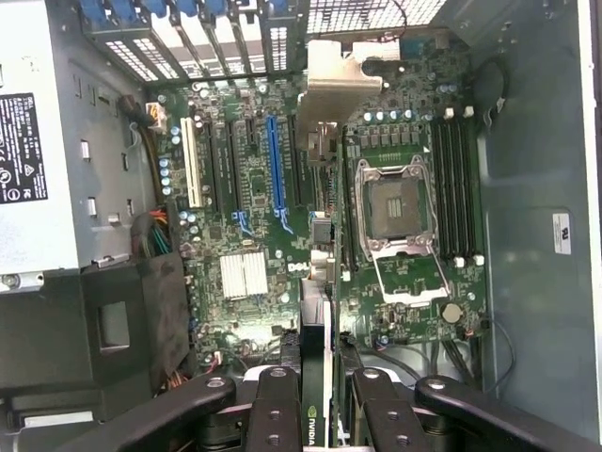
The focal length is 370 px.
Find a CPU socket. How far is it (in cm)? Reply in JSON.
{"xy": [393, 195], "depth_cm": 37.5}
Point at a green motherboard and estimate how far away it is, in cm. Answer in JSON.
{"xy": [247, 193], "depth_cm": 37.1}
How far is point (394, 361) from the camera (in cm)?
34.8
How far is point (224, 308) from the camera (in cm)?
37.6
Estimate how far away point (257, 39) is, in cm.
29.0
